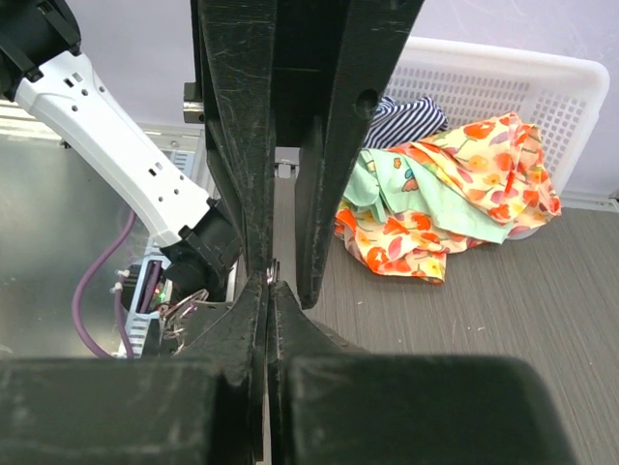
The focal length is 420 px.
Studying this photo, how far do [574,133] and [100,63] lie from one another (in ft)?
2.286

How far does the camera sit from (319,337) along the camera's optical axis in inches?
3.58

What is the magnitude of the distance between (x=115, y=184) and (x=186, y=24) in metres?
0.298

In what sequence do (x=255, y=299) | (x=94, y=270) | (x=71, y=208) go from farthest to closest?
(x=71, y=208) > (x=94, y=270) > (x=255, y=299)

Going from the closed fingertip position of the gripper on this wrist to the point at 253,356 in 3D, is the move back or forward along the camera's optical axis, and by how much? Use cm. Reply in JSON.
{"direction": "back", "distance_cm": 6.9}

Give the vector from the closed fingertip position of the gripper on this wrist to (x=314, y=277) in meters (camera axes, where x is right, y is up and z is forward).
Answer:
(0.017, 0.003, 0.014)

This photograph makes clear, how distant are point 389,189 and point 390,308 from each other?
0.170 m

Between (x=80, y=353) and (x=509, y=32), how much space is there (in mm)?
691

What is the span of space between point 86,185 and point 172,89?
0.202m

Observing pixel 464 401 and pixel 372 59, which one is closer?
pixel 464 401

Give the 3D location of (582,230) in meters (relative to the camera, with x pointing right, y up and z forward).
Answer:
(0.453, 0.004, 0.728)

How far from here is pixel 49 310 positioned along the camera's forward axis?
487mm

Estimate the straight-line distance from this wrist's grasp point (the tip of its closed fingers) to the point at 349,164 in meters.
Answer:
0.052

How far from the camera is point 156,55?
605 mm

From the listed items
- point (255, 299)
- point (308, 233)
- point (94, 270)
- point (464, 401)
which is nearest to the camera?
point (464, 401)

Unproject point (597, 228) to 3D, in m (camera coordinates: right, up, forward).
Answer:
(0.481, 0.007, 0.736)

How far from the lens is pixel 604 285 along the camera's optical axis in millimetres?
661

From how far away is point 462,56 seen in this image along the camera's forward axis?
21.57 inches

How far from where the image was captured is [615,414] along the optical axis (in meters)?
0.537

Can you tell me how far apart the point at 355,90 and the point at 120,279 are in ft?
1.579

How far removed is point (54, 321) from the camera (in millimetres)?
480

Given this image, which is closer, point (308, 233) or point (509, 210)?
point (308, 233)

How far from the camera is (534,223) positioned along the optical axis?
2.165ft

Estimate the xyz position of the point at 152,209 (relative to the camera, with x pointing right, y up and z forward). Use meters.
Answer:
(-0.154, 0.022, 0.398)

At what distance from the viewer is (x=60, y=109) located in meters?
0.347

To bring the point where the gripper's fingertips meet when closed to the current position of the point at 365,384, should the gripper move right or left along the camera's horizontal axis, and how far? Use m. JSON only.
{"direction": "right", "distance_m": 0.019}
